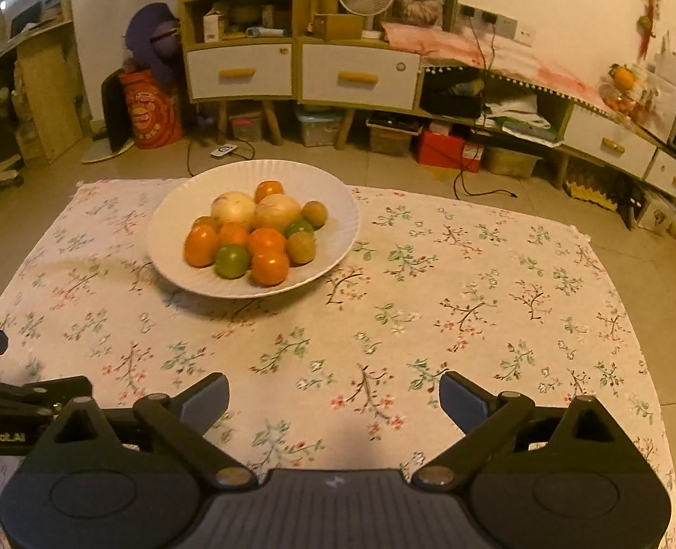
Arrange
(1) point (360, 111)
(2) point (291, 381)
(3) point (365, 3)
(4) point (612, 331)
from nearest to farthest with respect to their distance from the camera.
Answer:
(2) point (291, 381)
(4) point (612, 331)
(3) point (365, 3)
(1) point (360, 111)

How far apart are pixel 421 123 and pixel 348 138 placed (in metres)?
0.280

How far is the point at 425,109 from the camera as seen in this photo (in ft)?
3.292

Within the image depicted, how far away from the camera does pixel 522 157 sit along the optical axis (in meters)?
1.093

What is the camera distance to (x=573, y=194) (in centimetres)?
111.8

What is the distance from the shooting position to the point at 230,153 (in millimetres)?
1137

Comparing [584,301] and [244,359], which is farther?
[584,301]

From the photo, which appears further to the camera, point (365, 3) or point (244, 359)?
point (365, 3)

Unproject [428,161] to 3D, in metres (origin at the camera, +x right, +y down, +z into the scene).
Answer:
(0.320, -0.401, 1.140)

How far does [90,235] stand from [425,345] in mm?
406

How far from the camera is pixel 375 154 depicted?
3.857 feet

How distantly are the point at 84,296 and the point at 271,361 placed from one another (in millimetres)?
221

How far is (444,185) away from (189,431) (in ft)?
3.696

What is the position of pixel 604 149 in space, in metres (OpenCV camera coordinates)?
(0.991, -0.487, 0.928)

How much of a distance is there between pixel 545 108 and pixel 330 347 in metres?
1.224

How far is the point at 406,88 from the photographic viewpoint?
958mm

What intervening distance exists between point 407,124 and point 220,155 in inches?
25.86

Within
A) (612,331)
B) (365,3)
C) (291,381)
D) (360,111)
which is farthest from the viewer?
(360,111)

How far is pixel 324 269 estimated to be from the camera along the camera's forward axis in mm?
279

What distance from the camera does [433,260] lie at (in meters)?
0.342

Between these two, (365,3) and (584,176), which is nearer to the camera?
(365,3)

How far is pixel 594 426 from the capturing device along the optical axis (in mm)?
64

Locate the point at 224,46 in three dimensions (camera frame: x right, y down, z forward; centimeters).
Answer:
(-36.0, -74.3, 88.7)
